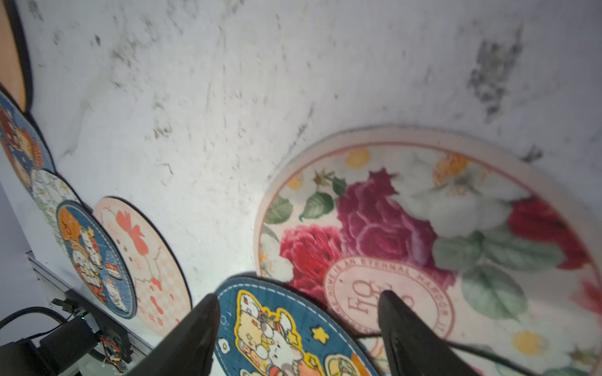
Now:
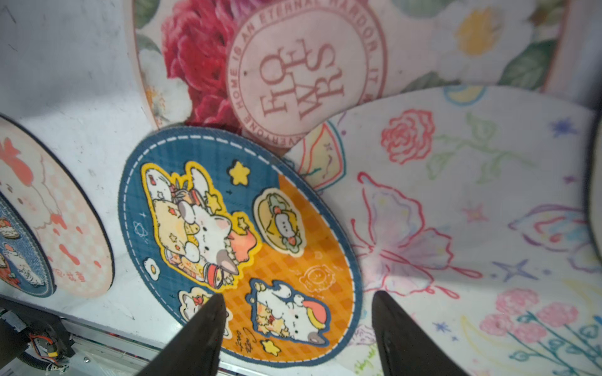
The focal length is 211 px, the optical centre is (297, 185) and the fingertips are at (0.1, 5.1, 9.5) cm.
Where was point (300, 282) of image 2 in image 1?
out of view
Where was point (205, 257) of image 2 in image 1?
[272, 360]
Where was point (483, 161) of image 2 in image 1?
out of view
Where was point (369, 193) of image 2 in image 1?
out of view
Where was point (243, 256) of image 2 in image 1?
out of view
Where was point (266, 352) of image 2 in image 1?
out of view
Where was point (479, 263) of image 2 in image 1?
out of view
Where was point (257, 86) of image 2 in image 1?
[347, 291]
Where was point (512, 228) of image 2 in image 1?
out of view
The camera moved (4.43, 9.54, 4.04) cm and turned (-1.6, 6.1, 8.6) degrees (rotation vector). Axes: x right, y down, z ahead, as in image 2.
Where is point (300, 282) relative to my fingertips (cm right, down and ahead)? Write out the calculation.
Same point in image 1: out of view, so can't triangulate
Depth ≈ 12.8 cm
Right of the camera ≈ 0.2 cm
Down from the camera ≈ 5.5 cm
Offset = (right, down, depth) − fingertips = (0.2, 5.5, 12.8) − (0.1, 5.1, 9.5) = (0.1, 0.4, 3.3) cm
Between the fingers? no
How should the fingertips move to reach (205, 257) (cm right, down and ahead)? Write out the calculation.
Same point in image 1: (272, 360)
Lens distortion: small, but non-square pixels can throw off triangulation
Depth ≈ 14.5 cm
Right of the camera ≈ -6.3 cm
Down from the camera ≈ 4.6 cm
Offset = (right, down, depth) − fingertips = (-6.3, 4.6, 14.5) − (0.1, 5.1, 9.5) = (-6.4, -0.5, 5.0) cm
Between the fingers? no
